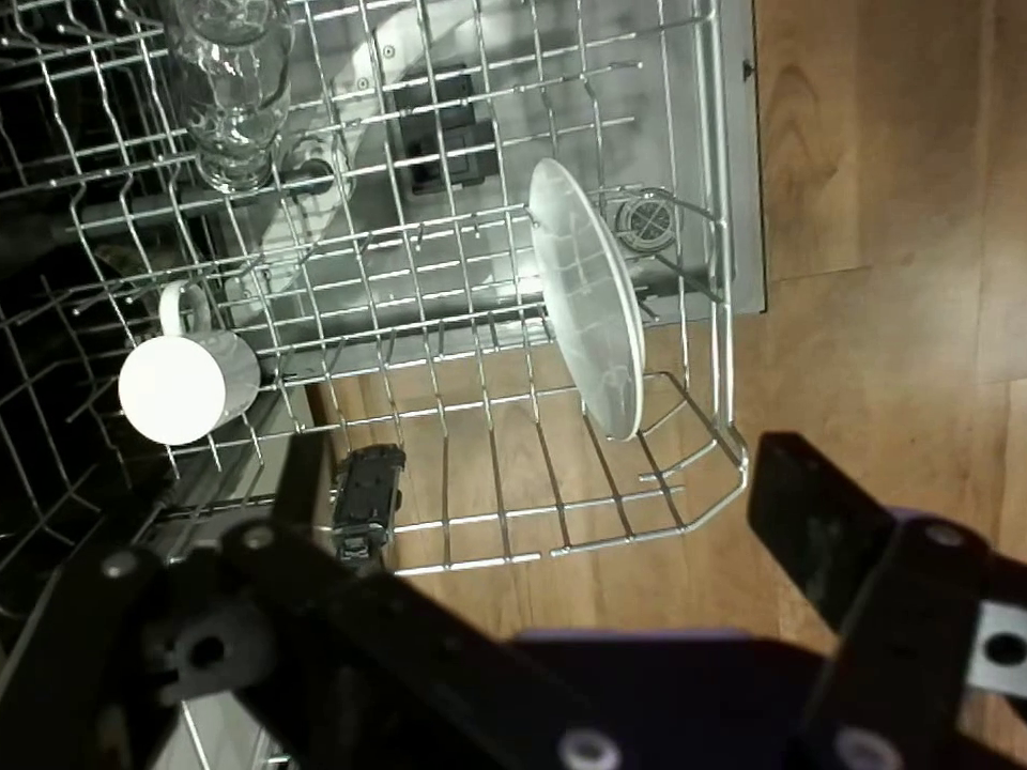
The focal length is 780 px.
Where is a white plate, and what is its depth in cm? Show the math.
Position in the image: (587, 299)
Endpoints: (553, 159), (627, 440)
Apparent span = sqrt((627 - 553)**2 + (440 - 159)**2) = 291 px
Physical span ~ 19.3 cm
Depth = focal length * physical span / apparent span = 780 * 19.3 / 291 = 51.7 cm
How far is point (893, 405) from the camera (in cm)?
125.8
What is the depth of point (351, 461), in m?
0.674
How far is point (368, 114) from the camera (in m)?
0.619
